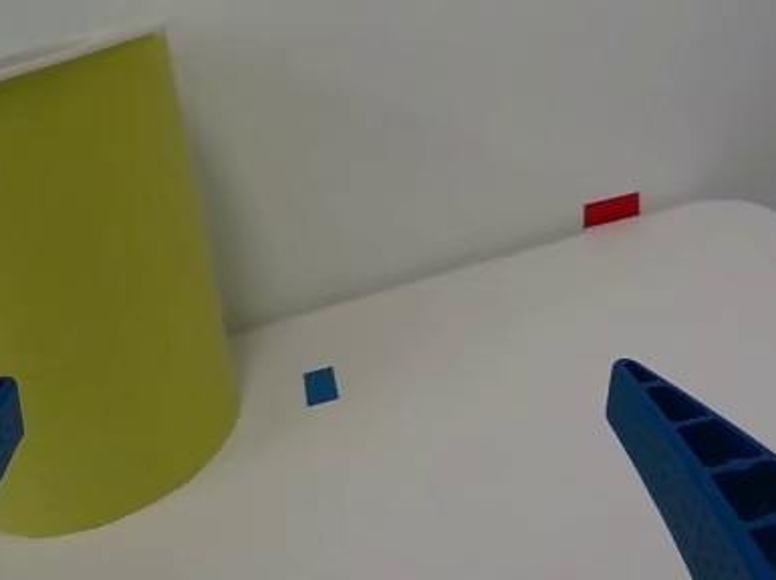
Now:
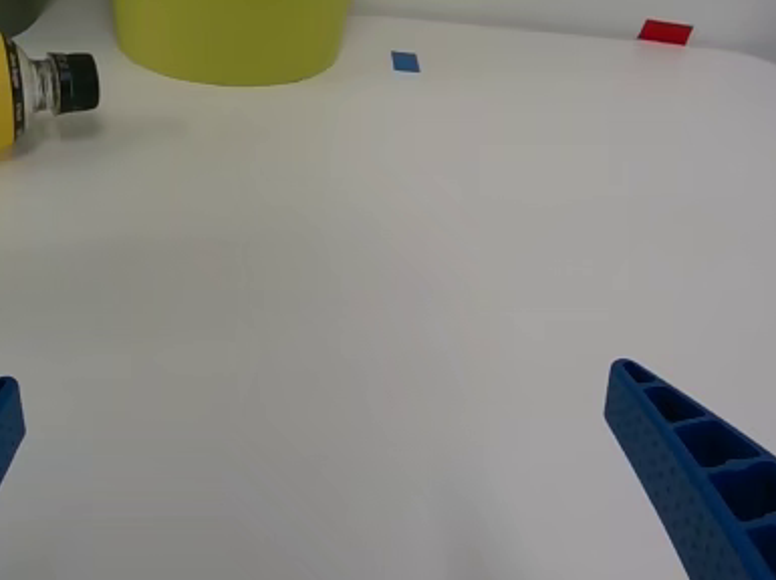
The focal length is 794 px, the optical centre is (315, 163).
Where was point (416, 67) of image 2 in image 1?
[332, 389]
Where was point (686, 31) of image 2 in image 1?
[633, 200]
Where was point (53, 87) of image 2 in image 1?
out of view
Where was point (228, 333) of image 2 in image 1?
out of view
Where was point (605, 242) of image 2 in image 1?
out of view
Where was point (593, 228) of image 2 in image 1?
out of view
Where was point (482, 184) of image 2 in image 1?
out of view
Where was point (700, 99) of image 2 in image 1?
[675, 300]
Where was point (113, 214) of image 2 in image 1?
out of view
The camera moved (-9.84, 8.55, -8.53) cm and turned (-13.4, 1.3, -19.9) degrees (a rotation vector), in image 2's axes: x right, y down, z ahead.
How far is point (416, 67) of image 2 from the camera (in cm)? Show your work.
Same point in image 1: (332, 389)
Lens distortion: small
Corrected for the turn = (332, 389) rotated by (13.4, -1.3, 19.9) degrees = (270, 191)
Shift in x = 270 - 416 = -146 px
Pixels from centre = 270 - 315 = -45 px
Depth = (focal length * move right - pixels from centre * move ahead) / shift = (794 * (-9.84) - (-45) * (-8.53)) / (-146) = (-7812.96 - 383.85) / (-146) = -8196.81 / (-146) = 56.1 cm
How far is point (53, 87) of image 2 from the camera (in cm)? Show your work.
Same point in image 1: out of view, so can't triangulate
Estimated depth ≈ 39.3 cm
